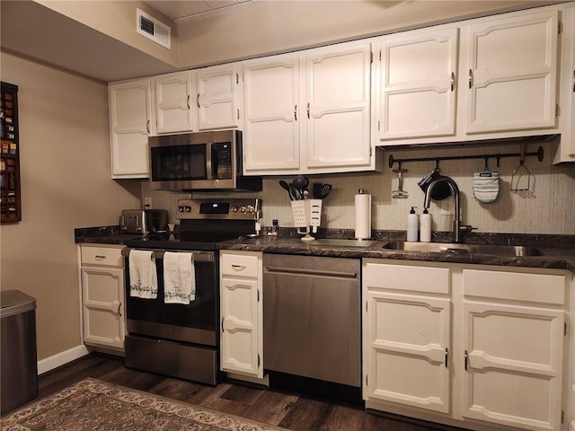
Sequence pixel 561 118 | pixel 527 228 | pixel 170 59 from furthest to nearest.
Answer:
pixel 170 59 > pixel 527 228 > pixel 561 118

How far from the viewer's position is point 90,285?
2762mm

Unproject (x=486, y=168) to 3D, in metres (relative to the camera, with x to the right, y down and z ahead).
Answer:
(1.23, -0.29, 2.22)

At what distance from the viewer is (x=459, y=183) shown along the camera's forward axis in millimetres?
2293

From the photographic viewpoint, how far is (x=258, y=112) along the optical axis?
2488 millimetres

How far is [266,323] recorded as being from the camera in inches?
87.3

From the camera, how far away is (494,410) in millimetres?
1757

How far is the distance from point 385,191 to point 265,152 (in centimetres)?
88

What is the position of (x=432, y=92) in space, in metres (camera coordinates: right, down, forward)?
(0.83, -0.71, 2.05)

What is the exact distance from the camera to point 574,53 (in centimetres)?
179

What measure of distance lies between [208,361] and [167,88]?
2024mm

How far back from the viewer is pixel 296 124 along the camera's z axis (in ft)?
7.84

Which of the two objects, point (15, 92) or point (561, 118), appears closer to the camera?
point (561, 118)

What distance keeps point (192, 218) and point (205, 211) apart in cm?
15

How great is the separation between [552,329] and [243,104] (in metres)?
2.19

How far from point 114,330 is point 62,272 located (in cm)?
58

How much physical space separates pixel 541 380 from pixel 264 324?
1437 millimetres

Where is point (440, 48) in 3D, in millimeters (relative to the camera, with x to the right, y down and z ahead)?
(864, -945, 2021)

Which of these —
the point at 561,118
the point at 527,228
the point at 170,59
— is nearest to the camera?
the point at 561,118

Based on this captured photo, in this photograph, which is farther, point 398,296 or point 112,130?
point 112,130

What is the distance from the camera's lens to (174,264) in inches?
92.4

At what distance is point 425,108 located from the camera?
2.07m

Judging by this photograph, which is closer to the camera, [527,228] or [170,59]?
[527,228]
